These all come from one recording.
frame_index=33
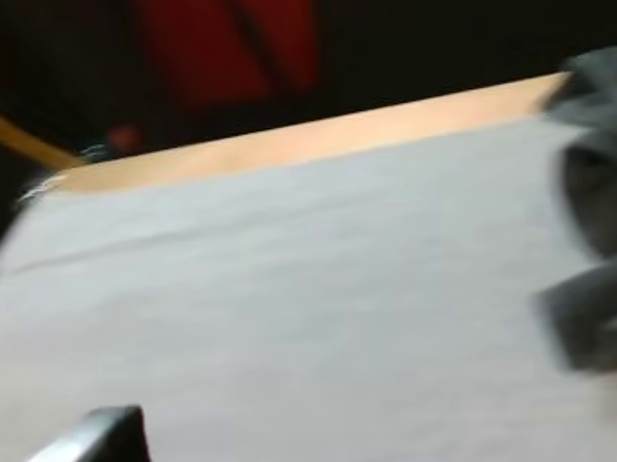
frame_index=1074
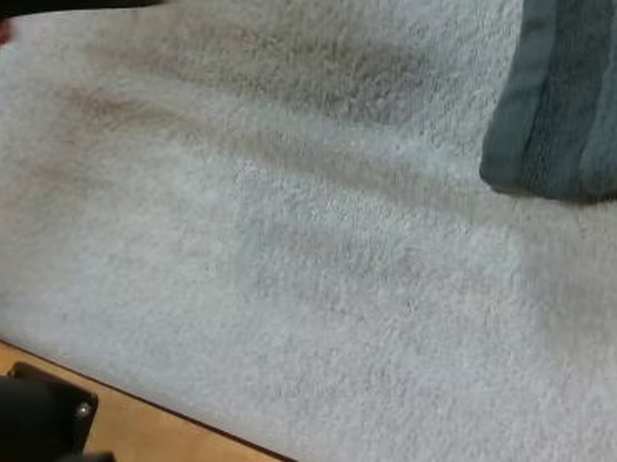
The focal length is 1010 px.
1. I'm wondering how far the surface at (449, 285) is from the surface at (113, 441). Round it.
23 cm
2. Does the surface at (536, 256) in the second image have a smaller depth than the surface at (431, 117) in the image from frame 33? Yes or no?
Yes
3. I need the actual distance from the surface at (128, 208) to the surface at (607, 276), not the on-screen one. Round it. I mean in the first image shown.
46 cm
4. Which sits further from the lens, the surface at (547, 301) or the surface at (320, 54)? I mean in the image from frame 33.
The surface at (320, 54)
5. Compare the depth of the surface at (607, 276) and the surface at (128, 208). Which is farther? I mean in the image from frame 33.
The surface at (128, 208)
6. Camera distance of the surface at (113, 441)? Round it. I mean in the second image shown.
59 cm
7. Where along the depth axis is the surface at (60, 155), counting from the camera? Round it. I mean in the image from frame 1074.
67 cm
